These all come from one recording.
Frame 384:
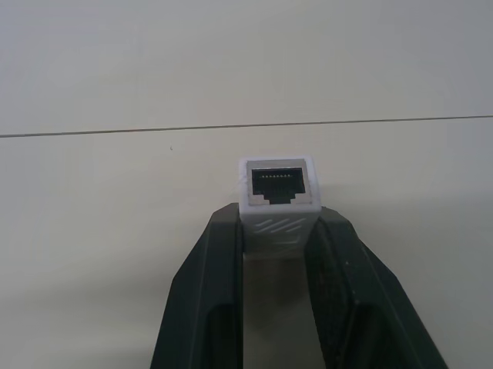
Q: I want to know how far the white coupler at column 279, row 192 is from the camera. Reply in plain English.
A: By my estimate, the white coupler at column 279, row 192 is 7.9 centimetres from the camera.
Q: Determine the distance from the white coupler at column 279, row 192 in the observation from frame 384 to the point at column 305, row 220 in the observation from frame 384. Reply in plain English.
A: The distance of the white coupler at column 279, row 192 in the observation from frame 384 from the point at column 305, row 220 in the observation from frame 384 is about 1.0 centimetres.
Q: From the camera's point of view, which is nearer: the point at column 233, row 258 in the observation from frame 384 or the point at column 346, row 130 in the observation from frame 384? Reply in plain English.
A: Between the point at column 233, row 258 in the observation from frame 384 and the point at column 346, row 130 in the observation from frame 384, the lens is nearest to the point at column 233, row 258 in the observation from frame 384.
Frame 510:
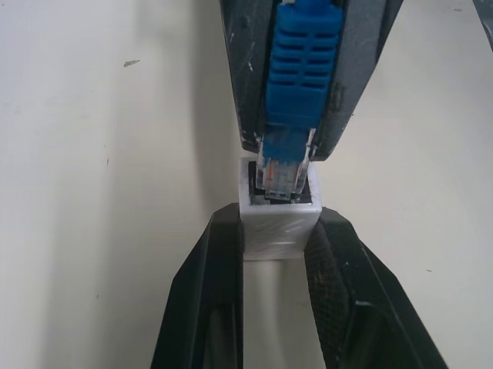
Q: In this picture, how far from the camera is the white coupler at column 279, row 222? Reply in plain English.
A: Relative to the camera, the white coupler at column 279, row 222 sits at a depth of 8.0 centimetres.
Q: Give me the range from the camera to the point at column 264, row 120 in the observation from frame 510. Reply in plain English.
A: Seen from the camera, the point at column 264, row 120 in the observation from frame 510 lies at a depth of 6.4 centimetres.
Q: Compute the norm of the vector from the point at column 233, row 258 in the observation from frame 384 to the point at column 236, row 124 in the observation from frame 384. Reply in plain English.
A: The estimated distance from the point at column 236, row 124 in the observation from frame 384 to the point at column 233, row 258 in the observation from frame 384 is 7.8 centimetres.
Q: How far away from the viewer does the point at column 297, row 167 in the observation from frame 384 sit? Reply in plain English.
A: From where the picture was taken, the point at column 297, row 167 in the observation from frame 384 is about 8.2 centimetres away.
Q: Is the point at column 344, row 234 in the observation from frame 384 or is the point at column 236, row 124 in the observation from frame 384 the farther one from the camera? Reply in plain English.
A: As for the point at column 344, row 234 in the observation from frame 384 and the point at column 236, row 124 in the observation from frame 384, the farther away is the point at column 236, row 124 in the observation from frame 384.
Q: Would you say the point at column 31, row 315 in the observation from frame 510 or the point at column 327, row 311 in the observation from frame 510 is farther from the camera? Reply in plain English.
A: Of the point at column 31, row 315 in the observation from frame 510 and the point at column 327, row 311 in the observation from frame 510, the one sitting further away is the point at column 31, row 315 in the observation from frame 510.
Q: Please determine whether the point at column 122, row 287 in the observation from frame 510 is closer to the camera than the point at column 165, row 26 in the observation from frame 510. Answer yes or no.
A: Yes
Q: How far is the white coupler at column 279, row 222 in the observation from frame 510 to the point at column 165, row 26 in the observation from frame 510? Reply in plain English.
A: The white coupler at column 279, row 222 in the observation from frame 510 and the point at column 165, row 26 in the observation from frame 510 sit about 11.6 centimetres from each other.
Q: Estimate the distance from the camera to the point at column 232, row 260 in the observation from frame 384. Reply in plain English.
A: The z-distance from the camera to the point at column 232, row 260 in the observation from frame 384 is 6.5 centimetres.
